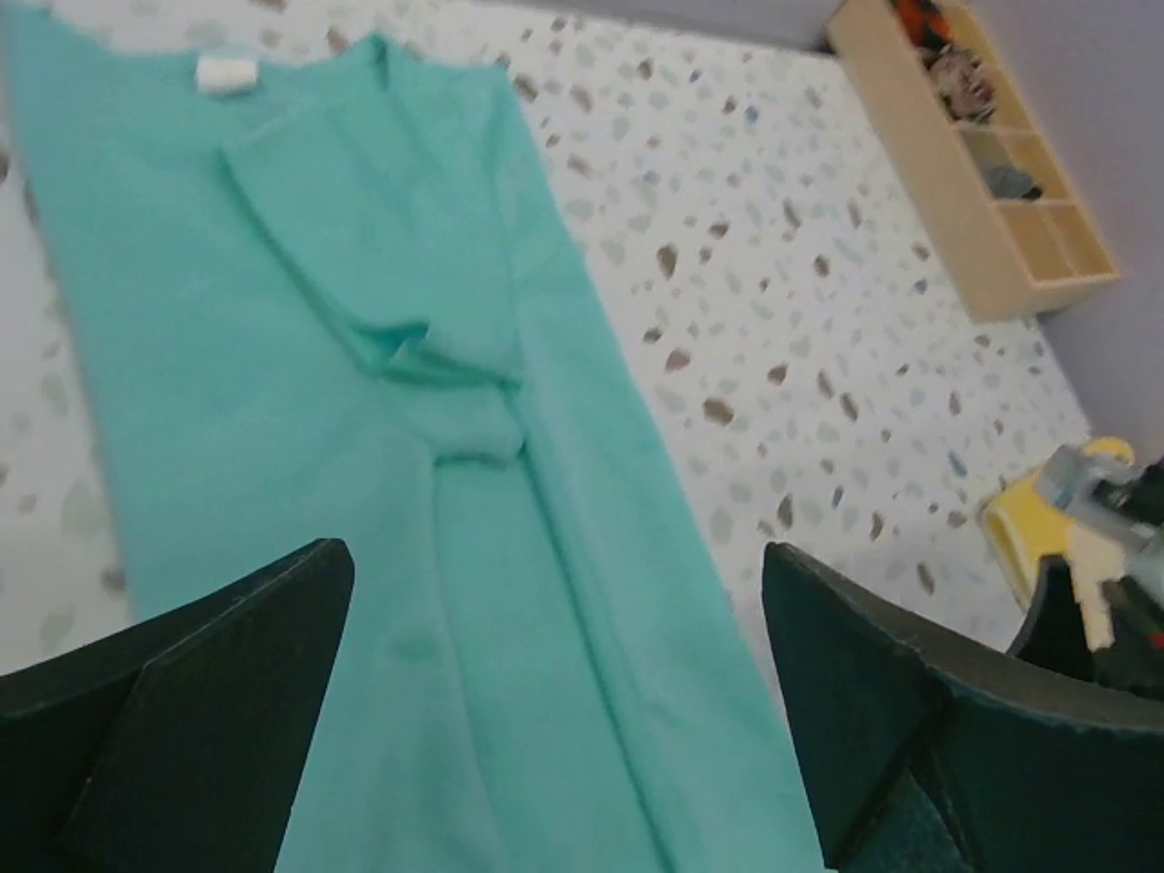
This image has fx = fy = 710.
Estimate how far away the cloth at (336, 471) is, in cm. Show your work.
Actual size ≈ 24.3 cm
Edges: (127, 561), (617, 351)
Size in the image = √((617 − 127)² + (561 − 351)²) = 533 px
Distance from the camera = focal length × actual size / size in the image = 710 × 24.3 / 533 = 32.4 cm
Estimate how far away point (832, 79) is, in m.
0.62
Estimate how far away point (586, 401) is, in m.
0.37
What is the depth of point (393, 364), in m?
0.32
